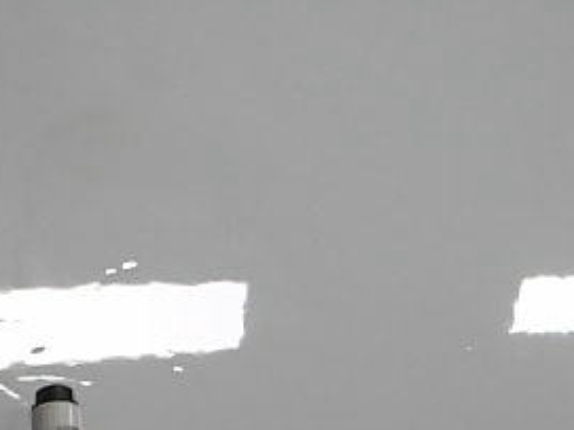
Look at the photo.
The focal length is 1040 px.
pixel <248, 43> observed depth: 51.0 cm
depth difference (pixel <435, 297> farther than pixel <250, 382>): 6.9 cm
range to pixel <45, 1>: 46.4 cm
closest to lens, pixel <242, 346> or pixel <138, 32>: pixel <242, 346>
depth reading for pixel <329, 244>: 46.6 cm
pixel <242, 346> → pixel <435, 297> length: 10.7 cm
